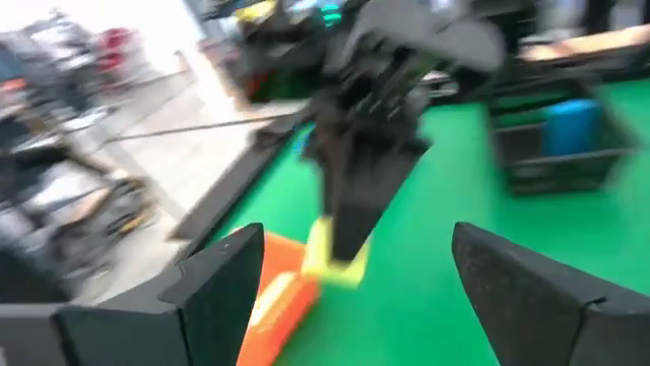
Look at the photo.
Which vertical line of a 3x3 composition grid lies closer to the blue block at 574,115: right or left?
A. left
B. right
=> B
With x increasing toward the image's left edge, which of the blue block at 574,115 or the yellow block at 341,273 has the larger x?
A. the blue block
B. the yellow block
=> B
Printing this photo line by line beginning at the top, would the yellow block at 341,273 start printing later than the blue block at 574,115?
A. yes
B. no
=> A
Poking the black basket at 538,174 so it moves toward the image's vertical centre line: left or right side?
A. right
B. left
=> A
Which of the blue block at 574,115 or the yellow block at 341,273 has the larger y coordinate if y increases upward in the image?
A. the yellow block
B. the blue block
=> B
